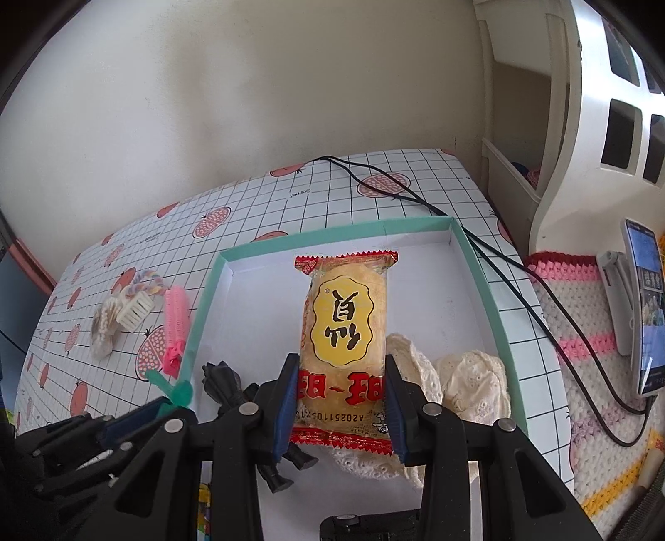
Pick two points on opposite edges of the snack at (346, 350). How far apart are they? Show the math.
Actual span ≈ 3.7 cm
Edge pixels: (300, 349), (384, 351)
Span in pixels = √((384 - 300)² + (351 - 349)²) = 84 px
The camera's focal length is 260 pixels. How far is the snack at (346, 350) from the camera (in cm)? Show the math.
Depth = focal length · actual span / span in pixels = 260 · 3.7 / 84 = 11.5 cm
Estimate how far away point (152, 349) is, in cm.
22.7
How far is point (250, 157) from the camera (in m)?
0.441
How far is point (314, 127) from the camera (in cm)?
39.3
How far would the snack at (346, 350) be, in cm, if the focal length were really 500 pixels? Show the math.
Depth = focal length · actual span / span in pixels = 500 · 3.7 / 84 = 22.0 cm
